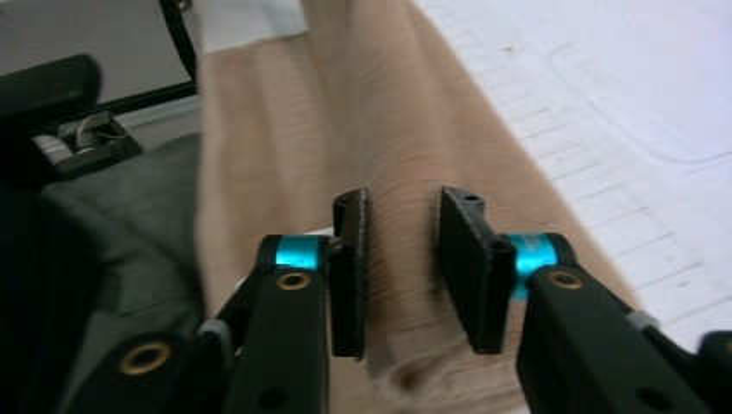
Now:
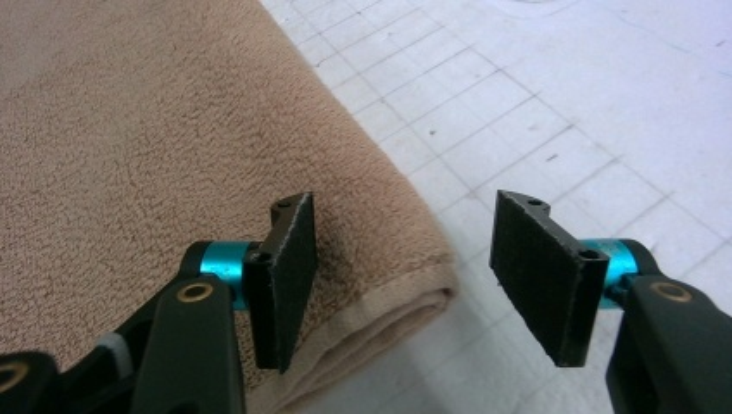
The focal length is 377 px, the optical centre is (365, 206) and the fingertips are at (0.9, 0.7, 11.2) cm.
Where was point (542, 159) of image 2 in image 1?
[674, 284]
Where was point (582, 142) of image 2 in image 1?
[707, 277]
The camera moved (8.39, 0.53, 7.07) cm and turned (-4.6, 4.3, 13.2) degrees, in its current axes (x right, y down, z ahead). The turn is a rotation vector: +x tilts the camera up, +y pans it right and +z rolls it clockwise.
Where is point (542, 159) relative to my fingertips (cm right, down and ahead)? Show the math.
Match in image 1: (674, 284)
Lens distortion: small
Without the rotation = (674, 284) rotated by (4.6, -4.3, -13.2) degrees = (633, 185)
Disparity in x = 633 - 542 = 91 px
Pixels from centre = 633 - 365 = 268 px
Depth = (focal length · move right - pixels from centre · move ahead) / disparity = (377 · 8.39 - 268 · 7.07) / 91 = (3163.03 - 1894.76) / 91 = 1268.27 / 91 = 13.9 cm
Right of the camera = (x - centre x) · depth / focal length = (542 - 365) · 13.9 / 377 = 6.5 cm
Down from the camera = (y - centre y) · depth / focal length = (159 - 206) · 13.9 / 377 = -1.7 cm
Offset = (right, down, depth) - fingertips = (6.5, -1.7, 13.9) - (0.9, 0.7, 11.2) = (5.6, -2.4, 2.7) cm
If I closed now, would that point be between the fingertips? no
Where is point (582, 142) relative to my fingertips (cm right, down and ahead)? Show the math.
Match in image 1: (707, 277)
Lens distortion: small
Without the rotation = (707, 277) rotated by (4.6, -4.3, -13.2) degrees = (661, 172)
Disparity in x = 661 - 582 = 79 px
Pixels from centre = 661 - 365 = 296 px
Depth = (focal length · move right - pixels from centre · move ahead) / disparity = (377 · 8.39 - 296 · 7.07) / 79 = (3163.03 - 2092.72) / 79 = 1070.31 / 79 = 13.5 cm
Right of the camera = (x - centre x) · depth / focal length = (582 - 365) · 13.5 / 377 = 7.8 cm
Down from the camera = (y - centre y) · depth / focal length = (142 - 206) · 13.5 / 377 = -2.3 cm
Offset = (right, down, depth) - fingertips = (7.8, -2.3, 13.5) - (0.9, 0.7, 11.2) = (6.9, -3.0, 2.3) cm
If I closed now, would that point be between the fingertips? no
